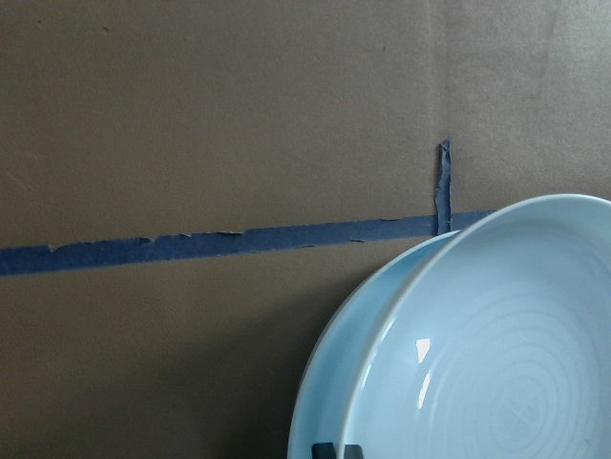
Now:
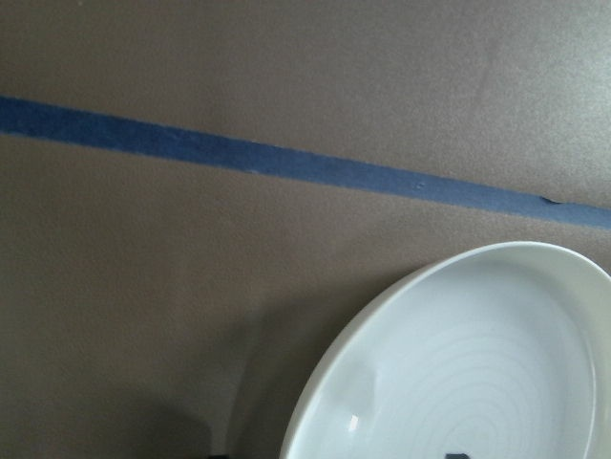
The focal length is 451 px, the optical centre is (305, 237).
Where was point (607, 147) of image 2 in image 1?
out of view
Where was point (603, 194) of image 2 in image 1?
out of view
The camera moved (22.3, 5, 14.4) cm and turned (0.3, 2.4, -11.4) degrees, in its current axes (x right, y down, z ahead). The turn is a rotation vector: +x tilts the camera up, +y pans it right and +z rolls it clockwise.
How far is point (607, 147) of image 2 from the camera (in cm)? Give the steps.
In image 1: out of view, so can't triangulate
Depth ≈ 22.8 cm
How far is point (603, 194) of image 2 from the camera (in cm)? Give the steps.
In image 1: out of view, so can't triangulate
Depth ≈ 23.1 cm
